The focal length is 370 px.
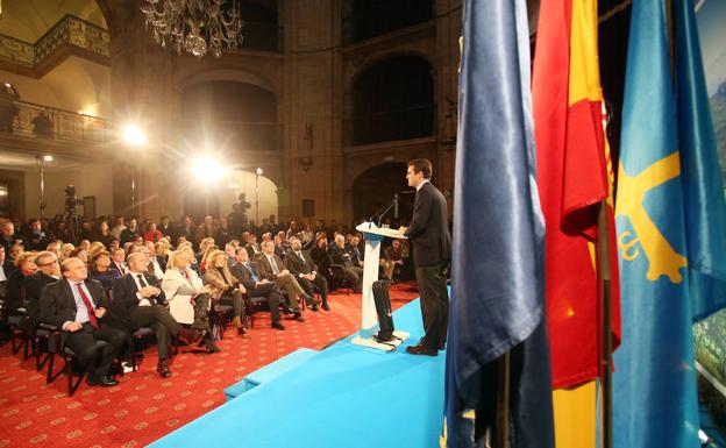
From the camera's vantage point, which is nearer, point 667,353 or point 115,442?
point 667,353

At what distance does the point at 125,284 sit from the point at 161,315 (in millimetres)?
550

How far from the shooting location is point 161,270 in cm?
638

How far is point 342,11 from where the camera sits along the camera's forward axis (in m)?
14.1

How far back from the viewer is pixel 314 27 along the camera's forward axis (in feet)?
46.4

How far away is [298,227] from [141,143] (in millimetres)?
5713

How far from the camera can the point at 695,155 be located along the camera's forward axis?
125cm

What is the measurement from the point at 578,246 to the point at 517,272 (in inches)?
11.8

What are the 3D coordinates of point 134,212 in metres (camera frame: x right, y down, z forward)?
(-7.38, -0.38, 12.02)

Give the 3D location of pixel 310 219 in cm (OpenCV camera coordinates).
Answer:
(-200, -18, 1403)

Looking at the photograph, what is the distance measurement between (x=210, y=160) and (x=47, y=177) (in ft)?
24.3

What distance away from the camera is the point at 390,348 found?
336 cm

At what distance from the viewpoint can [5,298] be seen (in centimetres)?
475

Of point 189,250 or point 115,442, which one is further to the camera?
point 189,250

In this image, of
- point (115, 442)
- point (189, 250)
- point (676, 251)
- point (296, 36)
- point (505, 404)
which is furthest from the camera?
point (296, 36)

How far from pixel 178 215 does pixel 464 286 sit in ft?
45.3

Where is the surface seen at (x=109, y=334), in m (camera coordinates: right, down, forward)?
(-2.66, 1.16, 3.91)

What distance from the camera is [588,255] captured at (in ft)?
3.69

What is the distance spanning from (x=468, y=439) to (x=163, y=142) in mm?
13918

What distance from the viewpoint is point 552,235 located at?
3.73 feet

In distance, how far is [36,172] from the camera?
584 inches

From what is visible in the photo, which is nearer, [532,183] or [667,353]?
[532,183]

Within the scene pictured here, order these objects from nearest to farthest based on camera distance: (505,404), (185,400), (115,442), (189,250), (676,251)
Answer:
(505,404) < (676,251) < (115,442) < (185,400) < (189,250)
